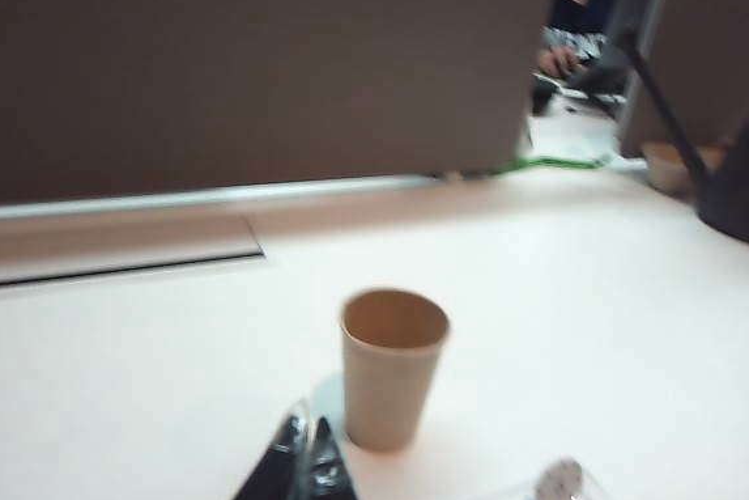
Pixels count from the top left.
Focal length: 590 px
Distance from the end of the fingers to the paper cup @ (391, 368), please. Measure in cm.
Roughly 27.3 centimetres
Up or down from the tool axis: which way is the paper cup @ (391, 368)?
Down
